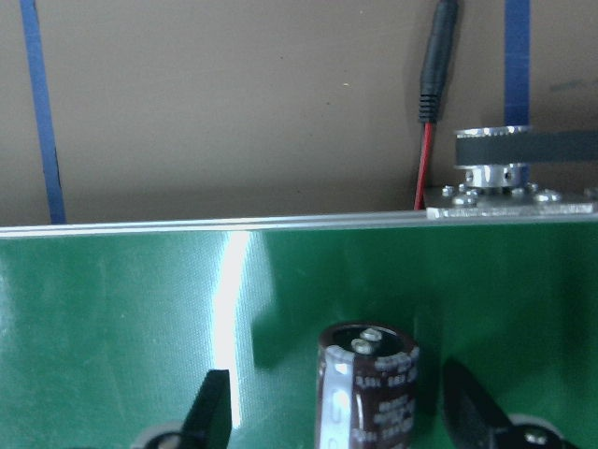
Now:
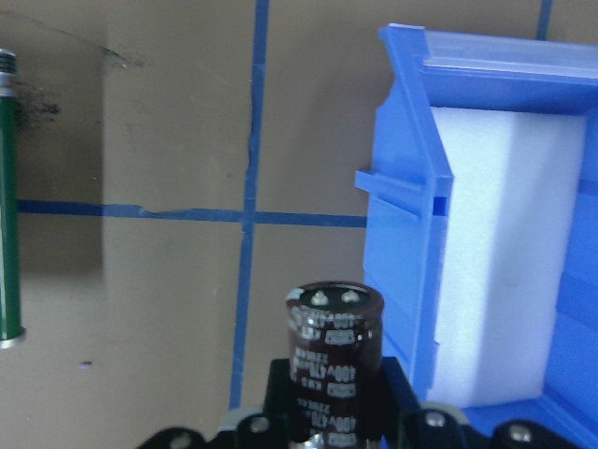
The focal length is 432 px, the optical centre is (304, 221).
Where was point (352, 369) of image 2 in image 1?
moved
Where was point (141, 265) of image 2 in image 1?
out of view
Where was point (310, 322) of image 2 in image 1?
moved
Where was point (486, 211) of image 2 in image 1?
out of view
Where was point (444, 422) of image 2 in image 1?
on the gripper
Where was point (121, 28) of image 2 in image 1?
out of view
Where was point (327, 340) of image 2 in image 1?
moved
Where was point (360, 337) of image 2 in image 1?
moved
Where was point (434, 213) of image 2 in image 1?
out of view
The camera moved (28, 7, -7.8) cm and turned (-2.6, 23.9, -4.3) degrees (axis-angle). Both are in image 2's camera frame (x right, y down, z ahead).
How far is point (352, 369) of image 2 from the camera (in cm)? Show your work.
Match in image 1: it moved, so can't triangulate
Depth by eye: about 12.7 cm
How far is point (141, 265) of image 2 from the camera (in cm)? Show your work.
Match in image 1: out of view, so can't triangulate
Depth by eye: about 34.2 cm
